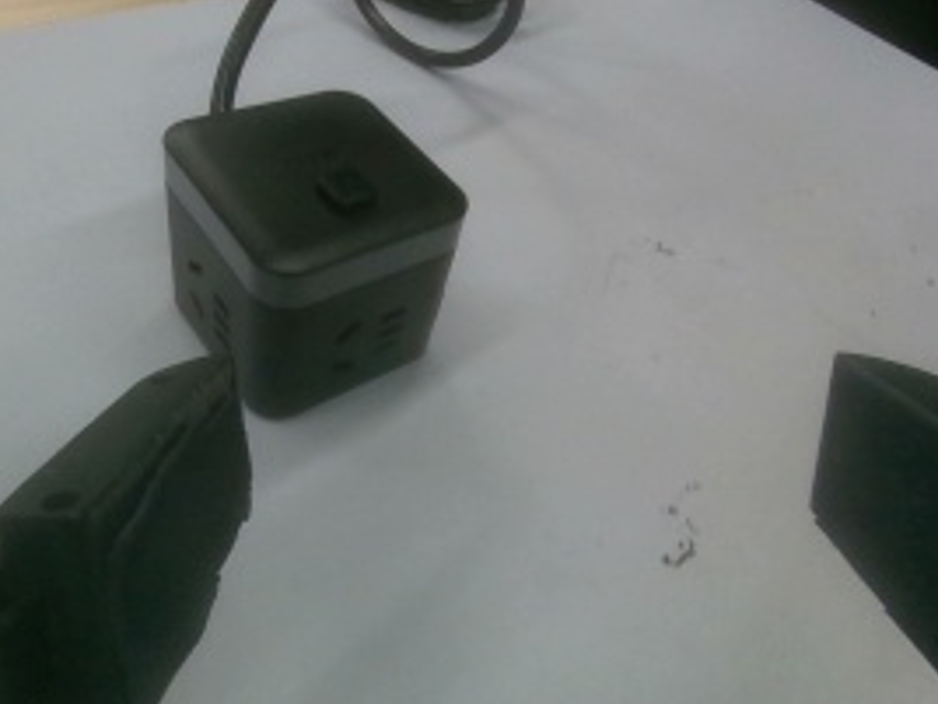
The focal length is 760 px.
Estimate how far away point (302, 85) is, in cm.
30.8
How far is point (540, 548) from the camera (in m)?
0.196
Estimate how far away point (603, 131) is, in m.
0.339
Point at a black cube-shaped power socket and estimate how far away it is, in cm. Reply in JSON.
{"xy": [316, 208], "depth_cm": 17.6}
